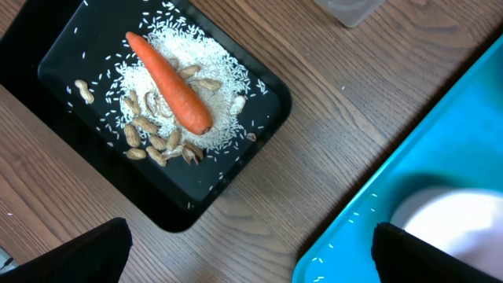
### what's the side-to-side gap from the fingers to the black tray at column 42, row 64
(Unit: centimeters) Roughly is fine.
left by 24 centimeters

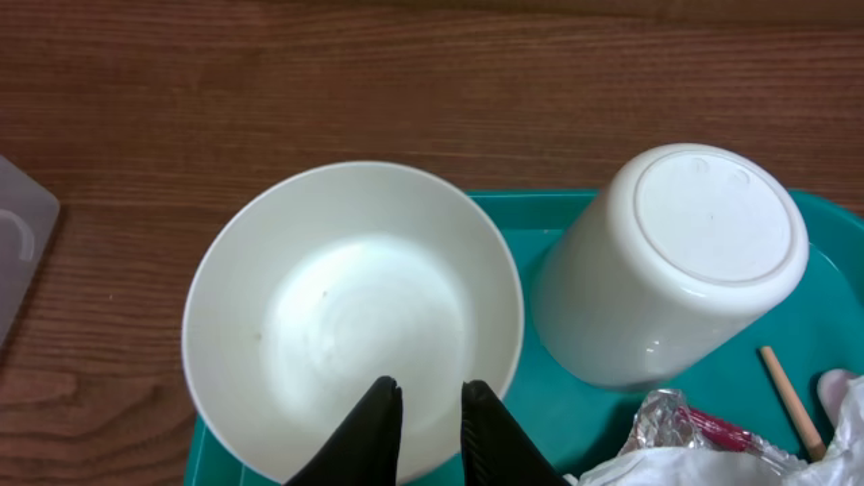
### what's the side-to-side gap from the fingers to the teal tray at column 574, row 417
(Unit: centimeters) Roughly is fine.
right by 6 centimeters

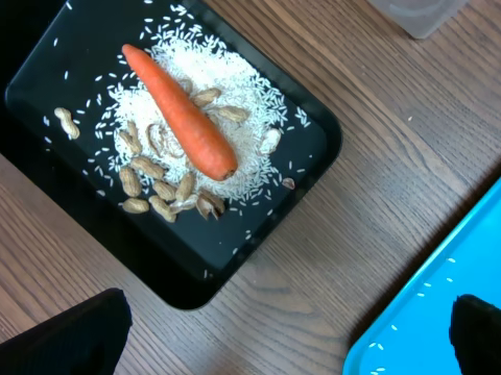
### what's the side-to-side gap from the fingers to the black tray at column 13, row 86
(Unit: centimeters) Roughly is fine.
left by 24 centimeters

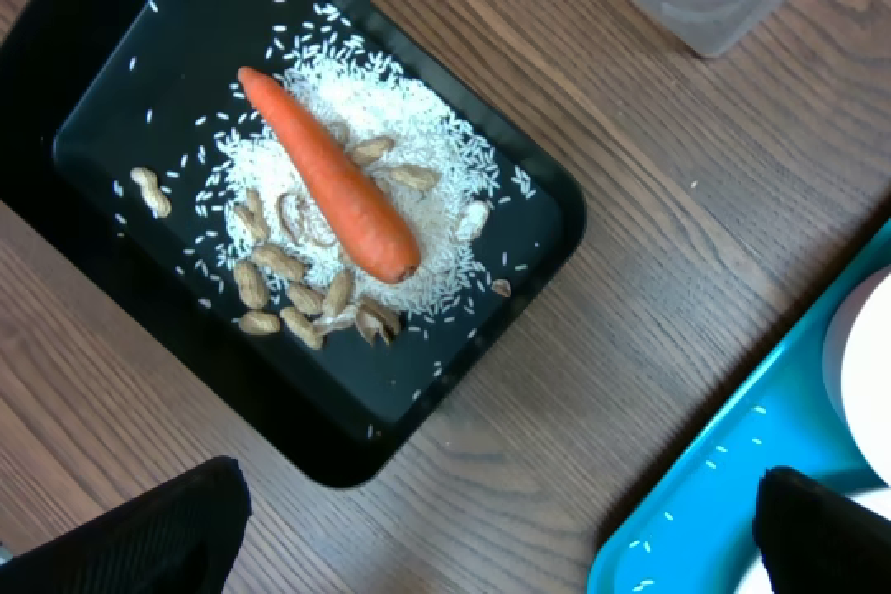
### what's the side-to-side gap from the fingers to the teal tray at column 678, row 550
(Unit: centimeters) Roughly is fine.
right by 9 centimeters

